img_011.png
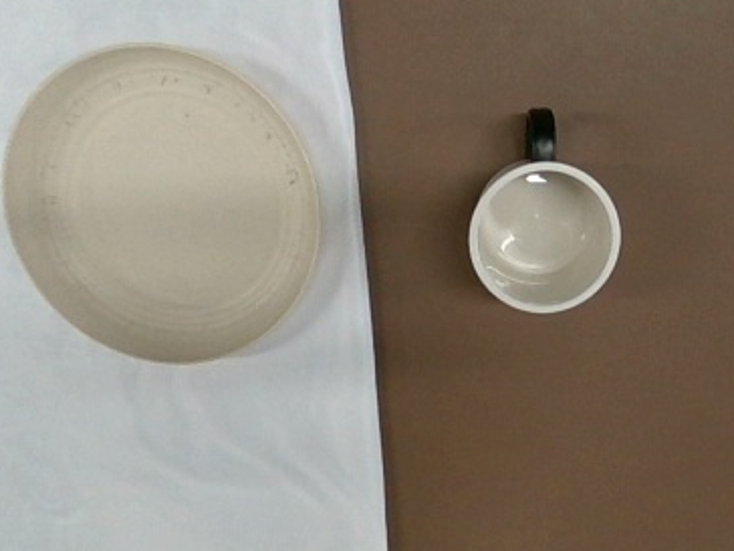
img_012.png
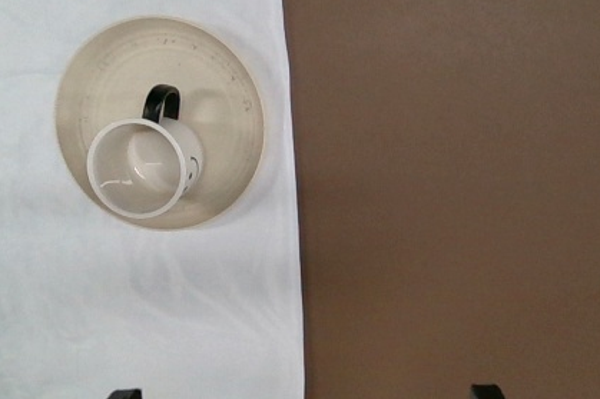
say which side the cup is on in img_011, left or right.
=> right
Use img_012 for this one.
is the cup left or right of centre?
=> left
